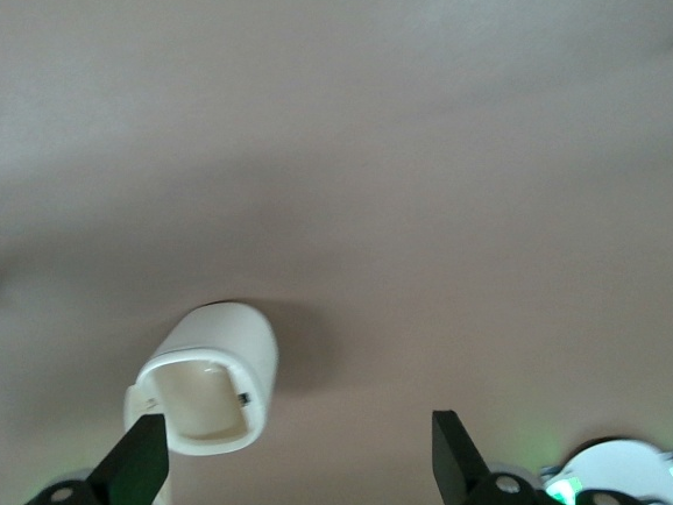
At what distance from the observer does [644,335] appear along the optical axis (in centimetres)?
56.8

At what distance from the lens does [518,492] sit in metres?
0.092

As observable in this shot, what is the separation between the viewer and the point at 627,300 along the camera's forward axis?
55.1 centimetres

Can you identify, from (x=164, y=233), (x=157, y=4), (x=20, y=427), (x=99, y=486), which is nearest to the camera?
(x=99, y=486)

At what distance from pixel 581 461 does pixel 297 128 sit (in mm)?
594

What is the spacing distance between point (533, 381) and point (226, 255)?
436 mm

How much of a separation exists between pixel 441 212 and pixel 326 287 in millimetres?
168

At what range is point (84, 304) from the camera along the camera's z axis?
1.924 ft

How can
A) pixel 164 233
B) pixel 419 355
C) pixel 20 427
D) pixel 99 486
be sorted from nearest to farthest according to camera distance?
pixel 99 486, pixel 164 233, pixel 419 355, pixel 20 427

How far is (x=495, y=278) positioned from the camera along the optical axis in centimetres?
54.9

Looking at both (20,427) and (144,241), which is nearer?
(144,241)

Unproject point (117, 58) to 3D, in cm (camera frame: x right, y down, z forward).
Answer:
(-23.5, -20.8, 47.5)

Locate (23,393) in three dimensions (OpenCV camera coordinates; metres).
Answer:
(-0.458, 0.207, 0.646)

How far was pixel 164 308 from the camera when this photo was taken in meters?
0.584

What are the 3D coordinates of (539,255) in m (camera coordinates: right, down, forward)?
(0.242, 0.003, 0.535)

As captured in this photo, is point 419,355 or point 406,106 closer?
point 406,106

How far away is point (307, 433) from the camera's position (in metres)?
0.650

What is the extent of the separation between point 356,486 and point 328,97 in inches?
22.30

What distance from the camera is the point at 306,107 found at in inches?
19.11

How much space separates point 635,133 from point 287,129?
37.5 centimetres

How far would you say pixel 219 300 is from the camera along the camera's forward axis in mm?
576

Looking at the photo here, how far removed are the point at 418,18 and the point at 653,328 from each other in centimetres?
47.3

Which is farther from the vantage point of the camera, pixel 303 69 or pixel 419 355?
pixel 419 355
